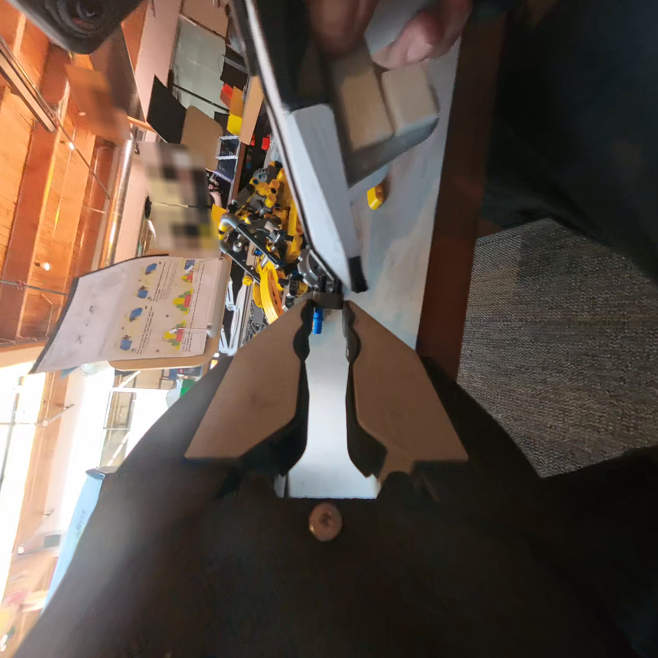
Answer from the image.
[request] distance from camera to point (319, 278)?
A) 15.4 centimeters B) 30.6 centimeters
[reply] A) 15.4 centimeters
[request] What's the camera's distance to point (207, 493)?
A) 5.7 centimeters B) 19.7 centimeters C) 10.6 centimeters
[reply] A) 5.7 centimeters
[request] Can you tell how far point (323, 217) is from the camera?
A) 18.2 centimeters B) 10.7 centimeters
[reply] B) 10.7 centimeters
[request] Given point (270, 7) and point (548, 28), return the one farther from the camera.
A) point (548, 28) B) point (270, 7)
[reply] A) point (548, 28)
[request] Which object lies further away from the lens, point (275, 16) or point (475, 369)?
A) point (475, 369) B) point (275, 16)
[reply] A) point (475, 369)
[request] What's the as-the-crow-flies distance from point (270, 7) to point (319, 278)?
A) 6.0 centimeters B) 9.9 centimeters
[reply] B) 9.9 centimeters
[request] What's the as-the-crow-flies distance from point (475, 369) to point (323, 217)?
A) 52.4 centimeters B) 88.2 centimeters
[reply] B) 88.2 centimeters
[request] Please give distance of point (275, 16) from point (207, 493).
A) 20.0 centimeters B) 12.6 centimeters
[reply] B) 12.6 centimeters
